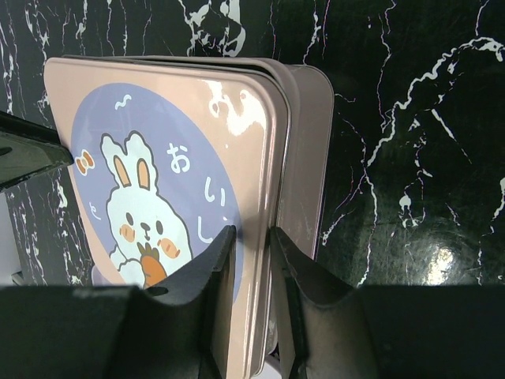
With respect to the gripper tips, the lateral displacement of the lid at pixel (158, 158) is 2.1 in to the left.
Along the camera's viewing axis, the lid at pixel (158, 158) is 6.8 in out.
